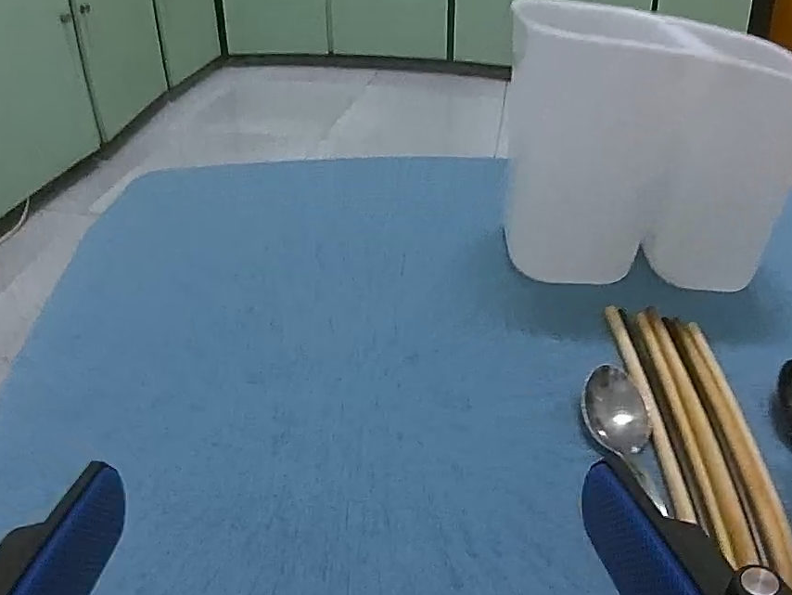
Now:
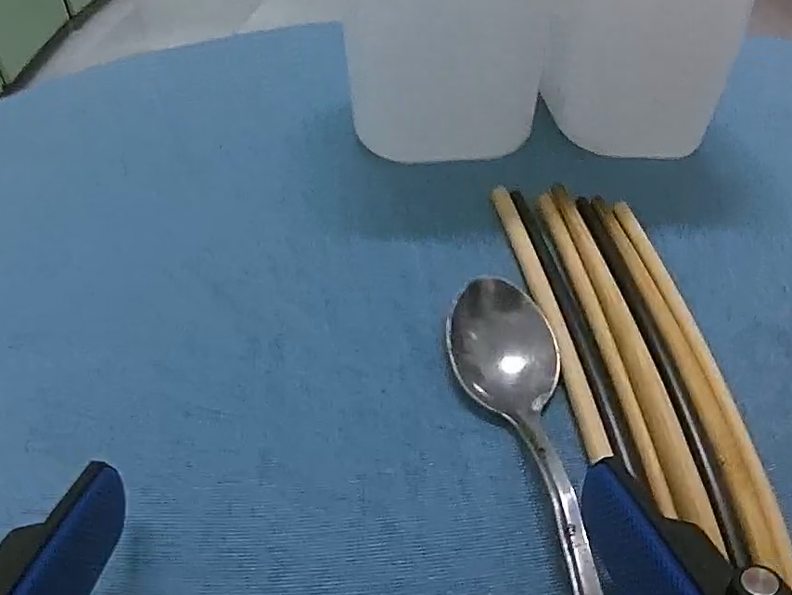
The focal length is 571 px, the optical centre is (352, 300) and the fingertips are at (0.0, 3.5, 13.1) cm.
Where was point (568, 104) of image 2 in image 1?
[658, 249]
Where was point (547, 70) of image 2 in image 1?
[649, 224]
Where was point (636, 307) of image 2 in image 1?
[700, 394]
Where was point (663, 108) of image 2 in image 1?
[724, 255]
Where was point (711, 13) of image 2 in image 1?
[763, 190]
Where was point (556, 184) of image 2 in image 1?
[649, 306]
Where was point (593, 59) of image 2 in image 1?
[679, 219]
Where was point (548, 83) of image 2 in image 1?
[648, 233]
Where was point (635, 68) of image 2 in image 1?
[708, 225]
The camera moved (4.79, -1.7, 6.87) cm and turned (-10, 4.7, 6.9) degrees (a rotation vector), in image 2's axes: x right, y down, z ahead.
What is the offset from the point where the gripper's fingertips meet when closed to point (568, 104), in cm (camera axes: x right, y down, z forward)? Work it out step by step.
In image 1: (658, 249)
Lens distortion: too large to triangulate
Estimated depth: about 19.4 cm
Right of the camera: about 8.1 cm
Down from the camera: about -7.3 cm
From the fingertips = (right, down, depth) - fingertips = (8.1, -7.3, 19.4) - (0.0, 3.5, 13.1) = (8.1, -10.8, 6.3) cm
If I closed now, would that point be between the fingertips? no
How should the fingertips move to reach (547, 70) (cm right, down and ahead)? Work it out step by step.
In image 1: (649, 224)
Lens distortion: too large to triangulate
Estimated depth: about 19.3 cm
Right of the camera: about 7.3 cm
Down from the camera: about -8.7 cm
From the fingertips = (right, down, depth) - fingertips = (7.3, -8.7, 19.3) - (0.0, 3.5, 13.1) = (7.3, -12.2, 6.2) cm
If I closed now, would that point be between the fingertips? no
